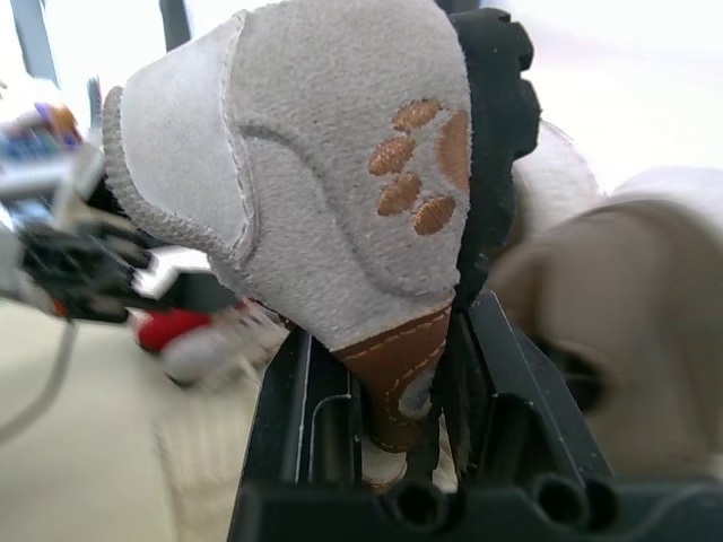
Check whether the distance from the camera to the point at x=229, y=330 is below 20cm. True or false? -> false
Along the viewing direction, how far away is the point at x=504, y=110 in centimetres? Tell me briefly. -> The point at x=504, y=110 appears at a camera distance of 6.6cm.
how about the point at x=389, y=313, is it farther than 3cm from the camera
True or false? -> true
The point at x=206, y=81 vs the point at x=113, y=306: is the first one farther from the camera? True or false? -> false
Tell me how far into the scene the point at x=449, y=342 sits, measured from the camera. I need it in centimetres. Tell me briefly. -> The z-distance from the camera to the point at x=449, y=342 is 7.4cm.
